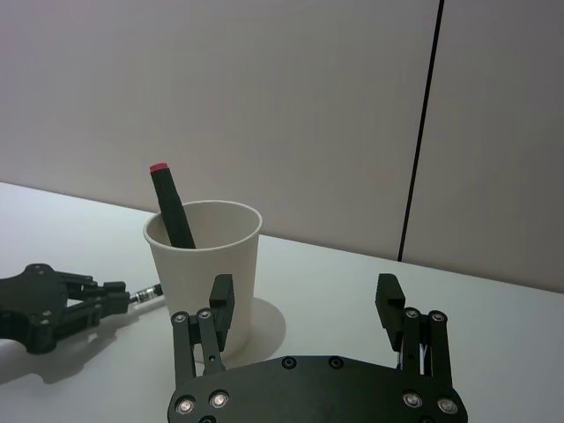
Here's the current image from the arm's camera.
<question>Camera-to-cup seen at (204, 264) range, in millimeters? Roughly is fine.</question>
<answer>~230 mm.</answer>
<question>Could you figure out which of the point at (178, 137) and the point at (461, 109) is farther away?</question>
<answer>The point at (178, 137).</answer>
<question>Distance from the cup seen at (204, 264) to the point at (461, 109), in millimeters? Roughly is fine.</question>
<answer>~294 mm.</answer>
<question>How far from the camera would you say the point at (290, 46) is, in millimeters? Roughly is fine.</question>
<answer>~384 mm.</answer>
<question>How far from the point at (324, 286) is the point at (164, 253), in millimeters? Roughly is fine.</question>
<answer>~204 mm.</answer>
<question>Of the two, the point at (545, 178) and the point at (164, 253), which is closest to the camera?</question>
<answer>The point at (164, 253).</answer>
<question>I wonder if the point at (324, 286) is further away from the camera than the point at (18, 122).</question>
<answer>No.</answer>
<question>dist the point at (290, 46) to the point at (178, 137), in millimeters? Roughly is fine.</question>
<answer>~202 mm.</answer>
